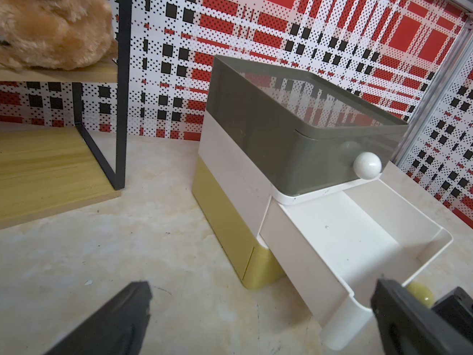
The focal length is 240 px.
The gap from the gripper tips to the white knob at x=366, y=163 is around 20.3 centimetres.
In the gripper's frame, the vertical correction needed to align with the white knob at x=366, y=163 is 3.6 centimetres down.
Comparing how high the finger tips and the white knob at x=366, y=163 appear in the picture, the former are lower.
